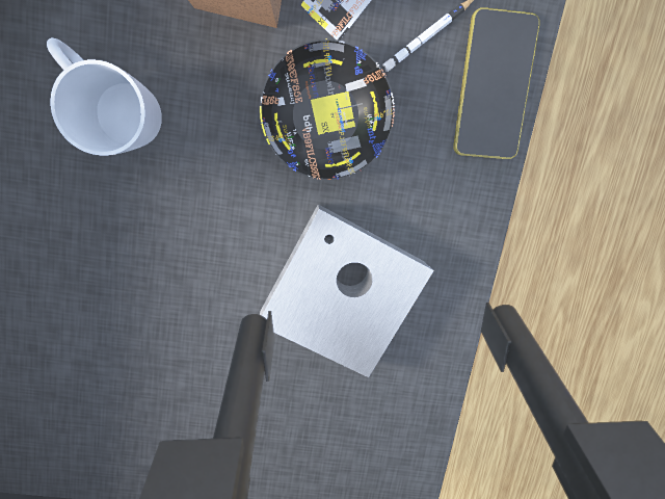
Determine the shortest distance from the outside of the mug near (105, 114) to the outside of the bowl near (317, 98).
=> 4.2in
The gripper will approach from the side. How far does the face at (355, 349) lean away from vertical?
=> 90 deg
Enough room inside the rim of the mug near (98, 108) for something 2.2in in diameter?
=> yes
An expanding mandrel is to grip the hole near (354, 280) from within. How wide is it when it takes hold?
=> 1.6in
